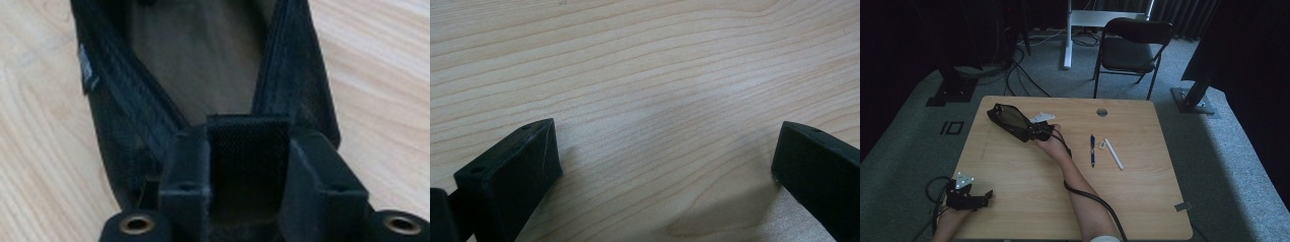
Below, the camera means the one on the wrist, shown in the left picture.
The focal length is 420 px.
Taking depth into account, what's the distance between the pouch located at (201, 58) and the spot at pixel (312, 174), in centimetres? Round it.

About 17 centimetres

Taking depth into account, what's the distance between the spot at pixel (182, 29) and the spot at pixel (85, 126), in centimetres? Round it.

About 9 centimetres

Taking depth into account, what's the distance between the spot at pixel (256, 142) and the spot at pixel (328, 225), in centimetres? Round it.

About 3 centimetres

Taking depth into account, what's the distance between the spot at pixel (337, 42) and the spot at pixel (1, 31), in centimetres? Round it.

About 21 centimetres

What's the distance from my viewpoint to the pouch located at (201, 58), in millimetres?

About 237 millimetres

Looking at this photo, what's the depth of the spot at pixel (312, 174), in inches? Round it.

About 3 inches

